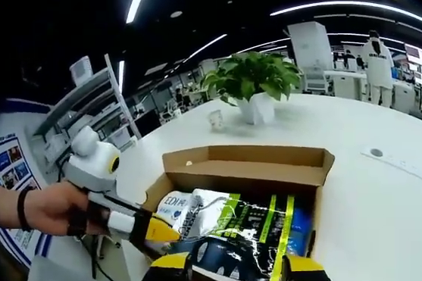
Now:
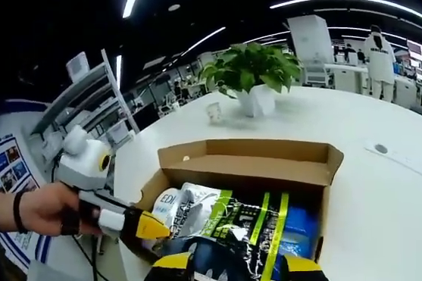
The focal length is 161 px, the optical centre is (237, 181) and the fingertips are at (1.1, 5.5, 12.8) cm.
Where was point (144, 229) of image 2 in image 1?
[154, 231]
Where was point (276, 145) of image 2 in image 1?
[276, 150]
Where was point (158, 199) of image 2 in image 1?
[162, 201]
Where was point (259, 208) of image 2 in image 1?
[267, 209]
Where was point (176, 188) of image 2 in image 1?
[180, 191]
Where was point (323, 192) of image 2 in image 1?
[316, 192]
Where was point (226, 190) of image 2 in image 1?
[234, 194]
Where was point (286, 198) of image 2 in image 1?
[291, 200]
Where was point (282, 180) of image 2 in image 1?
[279, 182]
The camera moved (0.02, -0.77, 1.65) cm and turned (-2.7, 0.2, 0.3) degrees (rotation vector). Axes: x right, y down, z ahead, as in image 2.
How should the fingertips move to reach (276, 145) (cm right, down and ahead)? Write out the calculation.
Match in image 1: (276, 150)
Lens distortion: small
Without the rotation = (276, 150) rotated by (2.7, -0.2, -0.3) degrees = (276, 142)
Shift in y = 142 − 145 = -3 px, too small to triangulate
Depth by eye ≈ 31.9 cm
Right of the camera ≈ 8.2 cm
Down from the camera ≈ -7.6 cm
From the fingertips = (right, down, depth) − fingertips = (8.2, -7.6, 31.9) − (1.1, 5.5, 12.8) = (7.1, -13.1, 19.1) cm
Between the fingers? no
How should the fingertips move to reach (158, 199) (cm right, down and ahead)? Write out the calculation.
Match in image 1: (162, 201)
Lens distortion: small
Without the rotation = (162, 201) rotated by (2.7, -0.2, -0.3) degrees = (162, 194)
Shift in y = 194 − 199 = -5 px, too small to triangulate
Depth by eye ≈ 27.2 cm
Right of the camera ≈ -14.6 cm
Down from the camera ≈ 3.3 cm
From the fingertips = (right, down, depth) − fingertips = (-14.6, 3.3, 27.2) − (1.1, 5.5, 12.8) = (-15.7, -2.2, 14.4) cm
Between the fingers? no
